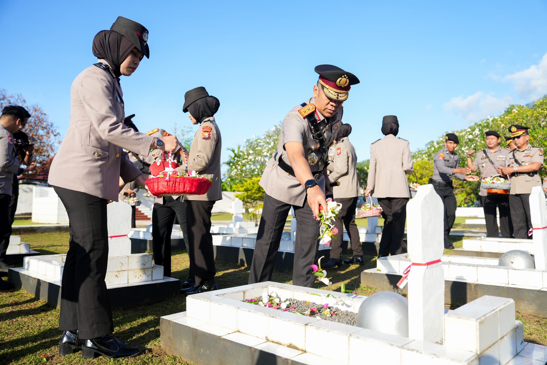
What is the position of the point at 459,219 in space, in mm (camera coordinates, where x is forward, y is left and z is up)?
(23375, -10628, -2107)

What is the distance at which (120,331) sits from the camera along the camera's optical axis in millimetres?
3539

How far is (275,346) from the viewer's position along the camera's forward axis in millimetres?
2518

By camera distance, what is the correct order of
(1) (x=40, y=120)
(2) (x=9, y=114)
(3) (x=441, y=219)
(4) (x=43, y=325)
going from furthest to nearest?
(1) (x=40, y=120) > (2) (x=9, y=114) > (4) (x=43, y=325) > (3) (x=441, y=219)

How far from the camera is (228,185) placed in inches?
1725

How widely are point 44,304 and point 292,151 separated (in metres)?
3.20

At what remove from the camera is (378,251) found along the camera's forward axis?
335 inches

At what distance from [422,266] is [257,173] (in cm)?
3685

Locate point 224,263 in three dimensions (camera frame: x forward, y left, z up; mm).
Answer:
(7609, 902, -1507)

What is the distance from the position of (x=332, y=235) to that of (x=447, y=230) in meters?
6.70

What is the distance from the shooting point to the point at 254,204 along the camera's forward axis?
22016 millimetres

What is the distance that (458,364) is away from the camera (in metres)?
1.89

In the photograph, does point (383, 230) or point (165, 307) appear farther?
point (383, 230)

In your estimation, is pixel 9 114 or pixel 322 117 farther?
pixel 9 114

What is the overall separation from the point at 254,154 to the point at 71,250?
1431 inches

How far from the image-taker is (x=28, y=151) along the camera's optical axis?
668cm

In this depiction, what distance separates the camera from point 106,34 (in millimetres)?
3135

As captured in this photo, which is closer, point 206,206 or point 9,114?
point 206,206

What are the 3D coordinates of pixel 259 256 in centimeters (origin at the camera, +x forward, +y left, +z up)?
(398, 14, -72)

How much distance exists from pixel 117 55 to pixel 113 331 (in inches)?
82.4

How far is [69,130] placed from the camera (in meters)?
3.05

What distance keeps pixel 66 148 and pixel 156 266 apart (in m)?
2.21

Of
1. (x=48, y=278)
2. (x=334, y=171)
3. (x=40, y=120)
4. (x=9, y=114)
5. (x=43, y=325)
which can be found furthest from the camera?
(x=40, y=120)
